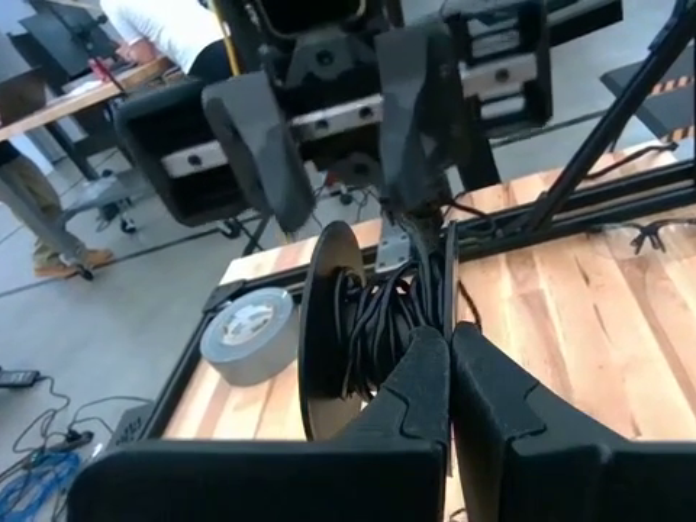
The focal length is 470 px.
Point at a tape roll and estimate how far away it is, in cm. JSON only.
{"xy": [250, 340], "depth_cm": 59.4}
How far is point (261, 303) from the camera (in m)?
0.652
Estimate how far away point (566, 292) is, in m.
0.541
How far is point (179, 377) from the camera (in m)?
0.638
